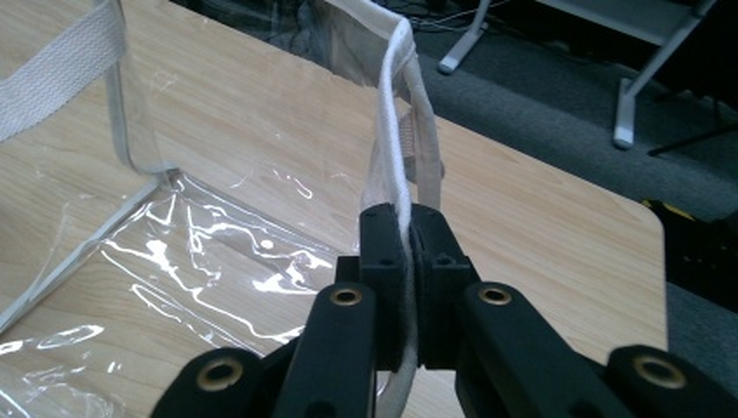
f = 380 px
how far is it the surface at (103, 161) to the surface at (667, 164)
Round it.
About 1.86 m
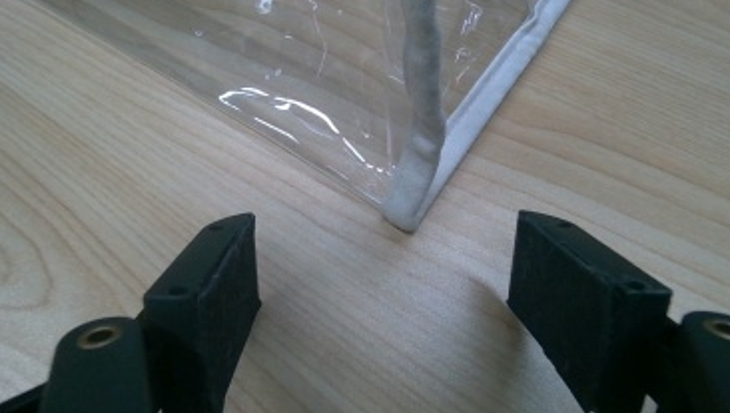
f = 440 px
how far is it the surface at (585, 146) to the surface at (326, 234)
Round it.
About 0.09 m
